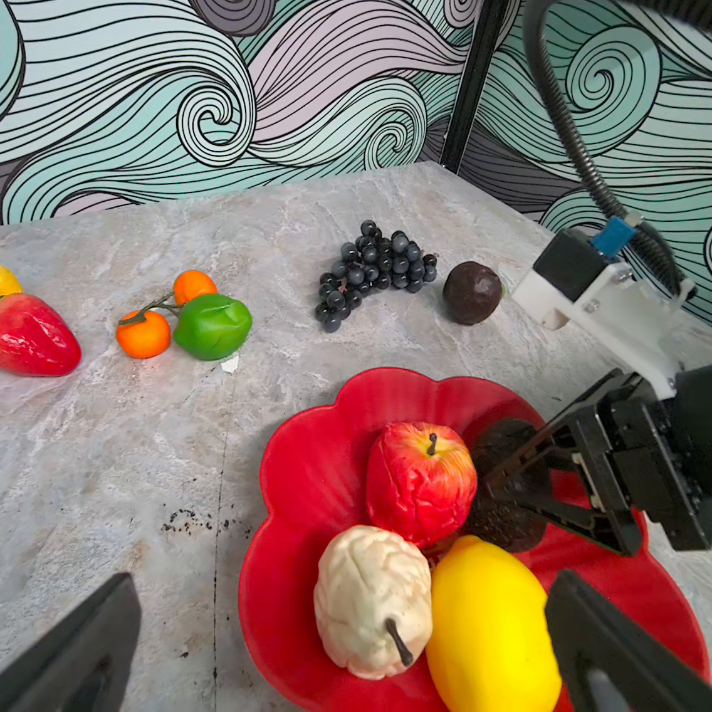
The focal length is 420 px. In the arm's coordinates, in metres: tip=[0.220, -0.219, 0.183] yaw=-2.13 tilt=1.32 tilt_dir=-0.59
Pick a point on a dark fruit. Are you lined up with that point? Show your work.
Dark fruit: pixel (471, 284)
Going straight down, the gripper lands: below the picture
Error right in the picture: about 0.156 m
Error up in the picture: about 0.330 m
Picture right, in the arm's axes = (cos(yaw), sin(yaw)) = (cos(-2.13), sin(-2.13)) = (-0.531, -0.848)
Picture up, in the arm's axes = (-sin(yaw), cos(yaw)) = (0.848, -0.531)
Move = error right * picture right + error up * picture up = 0.156 * (-0.531, -0.848) + 0.330 * (0.848, -0.531) = (0.197, -0.308) m
Target = tip + move = (0.220, -0.219) + (0.197, -0.308) = (0.417, -0.527) m
Length of the move = sqrt(0.197^2 + (-0.308)^2) = 0.366 m
Lined up (within 0.02 m)? 0.366 >= 0.02, so no
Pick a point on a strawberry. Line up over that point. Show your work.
Strawberry: pixel (19, 334)
Going straight down, the gripper lands: below the picture
Error right in the picture: about -0.226 m
Error up in the picture: about 0.212 m
Picture right, in the arm's axes = (cos(yaw), sin(yaw)) = (cos(-2.13), sin(-2.13)) = (-0.531, -0.848)
Picture up, in the arm's axes = (-sin(yaw), cos(yaw)) = (0.848, -0.531)
Move = error right * picture right + error up * picture up = -0.226 * (-0.531, -0.848) + 0.212 * (0.848, -0.531) = (0.300, 0.079) m
Target = tip + move = (0.220, -0.219) + (0.300, 0.079) = (0.520, -0.140) m
Length of the move = sqrt(0.300^2 + 0.079^2) = 0.310 m
Already lined up (within 0.02 m)? 0.310 >= 0.02, so no
